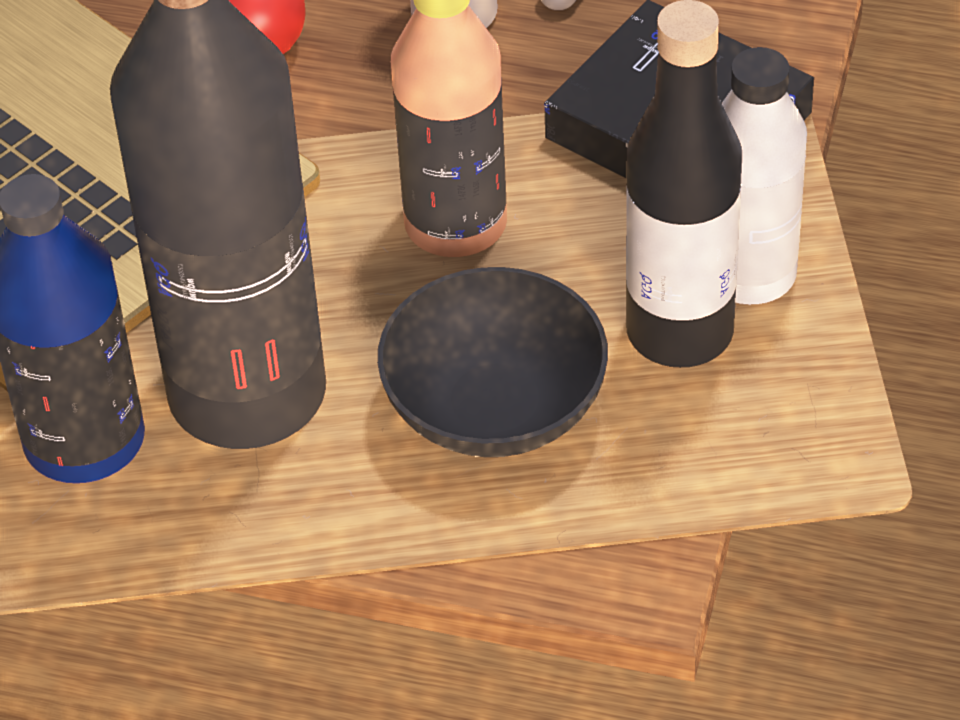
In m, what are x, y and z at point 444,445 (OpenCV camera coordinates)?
(-0.019, 0.045, 1.508)

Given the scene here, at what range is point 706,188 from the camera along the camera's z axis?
1470mm

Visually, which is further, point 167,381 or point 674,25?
point 167,381

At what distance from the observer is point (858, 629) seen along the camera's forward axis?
2416mm

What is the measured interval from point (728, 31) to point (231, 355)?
431mm

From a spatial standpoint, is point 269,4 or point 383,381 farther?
point 269,4

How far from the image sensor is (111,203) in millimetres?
1653

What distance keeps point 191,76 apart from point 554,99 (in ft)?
1.179

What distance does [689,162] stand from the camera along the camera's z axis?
1.461 m

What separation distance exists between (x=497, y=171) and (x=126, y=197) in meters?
0.221

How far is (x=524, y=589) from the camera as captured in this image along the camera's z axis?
4.877 feet

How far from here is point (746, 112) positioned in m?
1.508

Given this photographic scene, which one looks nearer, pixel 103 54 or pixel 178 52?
pixel 178 52

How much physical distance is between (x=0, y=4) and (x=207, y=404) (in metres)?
0.374

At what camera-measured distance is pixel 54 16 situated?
1.758 metres

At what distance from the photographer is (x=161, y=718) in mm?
2384

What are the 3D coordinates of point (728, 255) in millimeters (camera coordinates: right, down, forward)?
(132, -55, 1522)

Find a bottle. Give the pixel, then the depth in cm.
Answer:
[683,201], 147.4 cm
